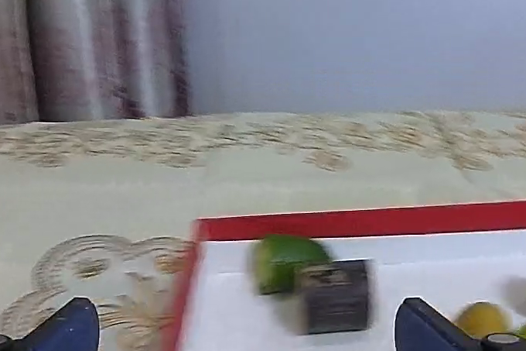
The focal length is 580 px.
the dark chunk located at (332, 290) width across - 3.2 cm.
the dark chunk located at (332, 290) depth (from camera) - 26.0 cm.
